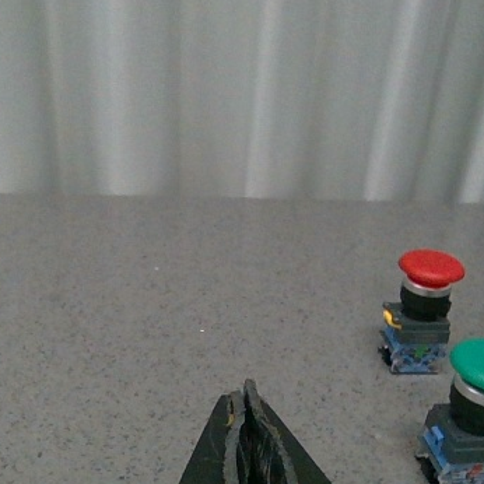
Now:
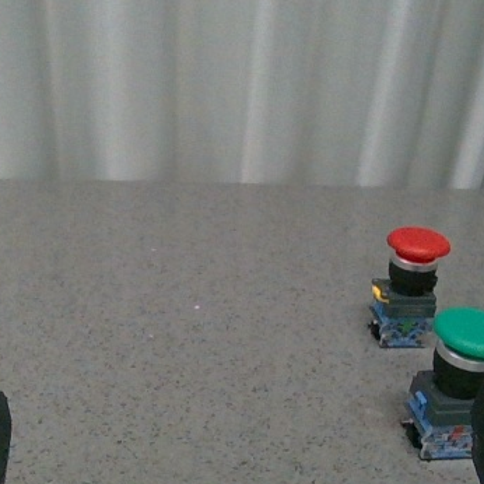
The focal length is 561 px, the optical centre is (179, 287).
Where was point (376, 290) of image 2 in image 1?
[388, 314]
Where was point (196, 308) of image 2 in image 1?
[201, 331]
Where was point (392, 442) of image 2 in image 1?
[406, 478]
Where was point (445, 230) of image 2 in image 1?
[455, 247]
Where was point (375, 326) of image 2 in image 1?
[386, 351]
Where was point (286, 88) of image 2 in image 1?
[291, 102]
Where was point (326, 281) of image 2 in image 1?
[334, 302]
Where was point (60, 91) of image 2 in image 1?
[62, 105]
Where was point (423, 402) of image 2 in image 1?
[439, 437]
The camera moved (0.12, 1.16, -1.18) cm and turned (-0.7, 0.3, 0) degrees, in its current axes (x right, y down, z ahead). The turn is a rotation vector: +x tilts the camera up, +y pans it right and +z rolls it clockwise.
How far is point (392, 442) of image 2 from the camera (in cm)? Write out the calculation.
Match in image 1: (406, 478)
Lens distortion: small
Without the rotation = (406, 478) rotated by (0.7, -0.3, 0) degrees = (402, 470)
Disparity in y = 470 − 442 = 28 px
Pixels from centre = 470 − 287 = 183 px
Depth = (focal length × move down − pixels from centre × move ahead) / disparity = (561 × 1.16 − 183 × (-1.18)) / 28 = (650.76 − (-215.94)) / 28 = 866.7 / 28 = 31.0 cm
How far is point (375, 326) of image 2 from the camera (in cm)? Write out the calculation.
Match in image 1: (386, 351)
Lens distortion: small
Without the rotation = (386, 351) rotated by (0.7, -0.3, 0) degrees = (382, 344)
Disparity in y = 344 − 326 = 18 px
Pixels from centre = 344 − 287 = 57 px
Depth = (focal length × move down − pixels from centre × move ahead) / disparity = (561 × 1.16 − 57 × (-1.18)) / 18 = (650.76 − (-67.26)) / 18 = 718.02 / 18 = 39.9 cm
